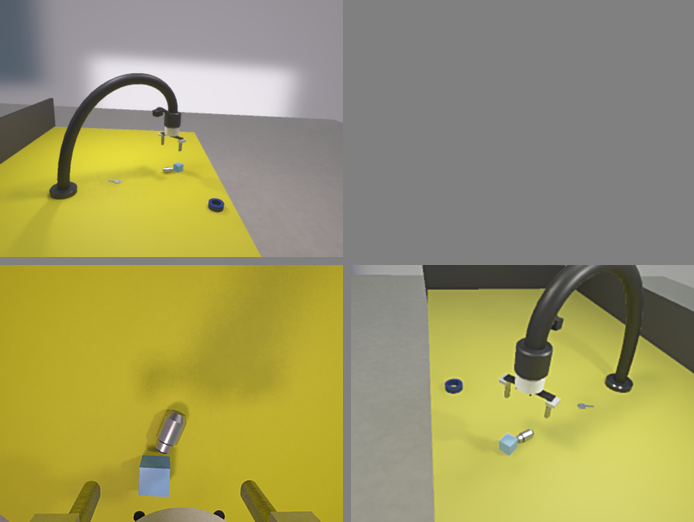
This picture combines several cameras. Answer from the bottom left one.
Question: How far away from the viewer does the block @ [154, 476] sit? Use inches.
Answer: 9.8

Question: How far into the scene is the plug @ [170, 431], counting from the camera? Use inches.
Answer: 9.8

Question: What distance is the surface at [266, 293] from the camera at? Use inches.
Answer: 10.0

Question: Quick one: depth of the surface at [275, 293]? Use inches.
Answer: 10.0

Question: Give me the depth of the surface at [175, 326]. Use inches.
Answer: 10.1

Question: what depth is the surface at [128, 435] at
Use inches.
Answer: 10.8

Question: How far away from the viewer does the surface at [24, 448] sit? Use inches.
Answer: 10.8

